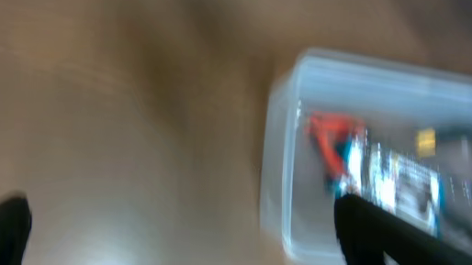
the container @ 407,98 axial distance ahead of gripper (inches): 8.4
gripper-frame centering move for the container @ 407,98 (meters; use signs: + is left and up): (-0.229, -0.065)
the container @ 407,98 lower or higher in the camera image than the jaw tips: higher
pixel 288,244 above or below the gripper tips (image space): below
